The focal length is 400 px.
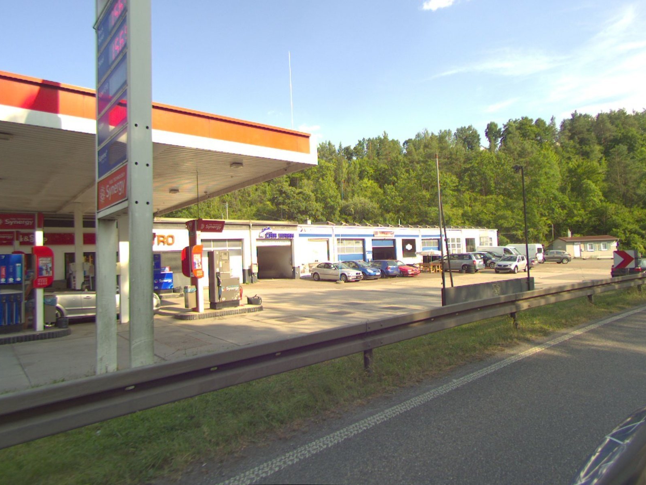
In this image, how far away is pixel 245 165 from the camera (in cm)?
1335

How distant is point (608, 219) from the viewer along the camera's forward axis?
8034 cm

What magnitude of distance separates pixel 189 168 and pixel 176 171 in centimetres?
58

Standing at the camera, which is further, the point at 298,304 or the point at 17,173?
the point at 298,304

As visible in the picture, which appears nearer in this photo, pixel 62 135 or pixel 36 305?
pixel 62 135

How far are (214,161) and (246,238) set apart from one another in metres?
16.5

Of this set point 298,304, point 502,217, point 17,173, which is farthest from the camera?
point 502,217

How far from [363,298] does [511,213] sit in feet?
237

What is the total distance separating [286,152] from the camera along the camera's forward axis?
477 inches

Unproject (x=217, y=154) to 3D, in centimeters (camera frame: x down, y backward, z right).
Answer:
(-250, -1172, -316)

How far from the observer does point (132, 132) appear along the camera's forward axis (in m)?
5.14

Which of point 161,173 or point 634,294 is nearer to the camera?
point 634,294

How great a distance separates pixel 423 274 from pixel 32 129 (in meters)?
31.1

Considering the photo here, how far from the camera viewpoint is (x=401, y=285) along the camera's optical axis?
25059 millimetres

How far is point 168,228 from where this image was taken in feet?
81.3

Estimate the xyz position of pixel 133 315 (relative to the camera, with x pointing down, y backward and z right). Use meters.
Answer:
(2.37, -13.22, -6.44)

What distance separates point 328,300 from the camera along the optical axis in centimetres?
1734

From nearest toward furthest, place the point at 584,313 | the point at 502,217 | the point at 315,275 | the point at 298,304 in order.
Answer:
the point at 584,313, the point at 298,304, the point at 315,275, the point at 502,217

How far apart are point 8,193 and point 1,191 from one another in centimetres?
49

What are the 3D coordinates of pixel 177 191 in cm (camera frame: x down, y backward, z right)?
(-211, -1678, -625)

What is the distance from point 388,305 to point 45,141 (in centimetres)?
1192

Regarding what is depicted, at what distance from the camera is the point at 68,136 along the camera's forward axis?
9.18 meters

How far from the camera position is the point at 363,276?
30634mm
